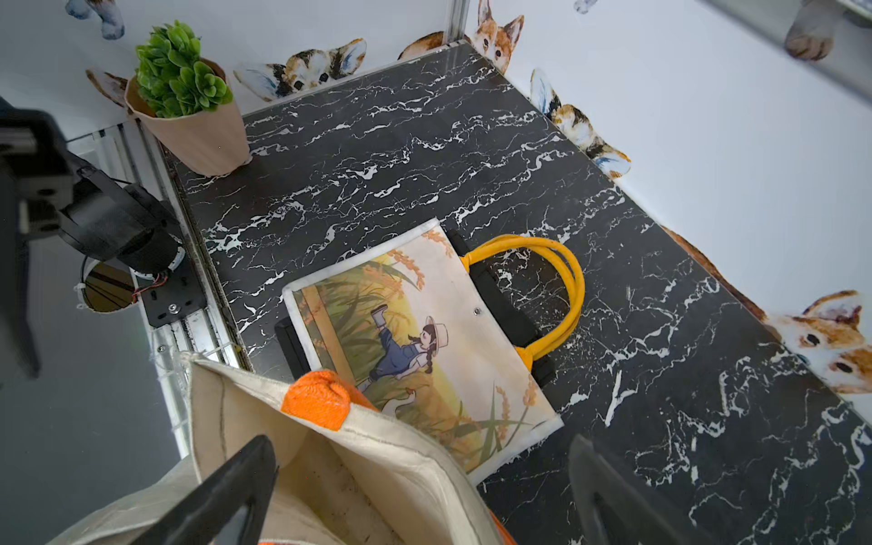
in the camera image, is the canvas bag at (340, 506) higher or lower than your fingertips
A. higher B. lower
B
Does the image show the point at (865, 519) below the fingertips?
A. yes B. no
A
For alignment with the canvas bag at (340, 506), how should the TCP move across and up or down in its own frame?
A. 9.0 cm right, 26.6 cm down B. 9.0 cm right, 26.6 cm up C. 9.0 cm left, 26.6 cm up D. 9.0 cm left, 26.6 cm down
D
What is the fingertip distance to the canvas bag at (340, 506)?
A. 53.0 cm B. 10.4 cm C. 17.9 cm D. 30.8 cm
D
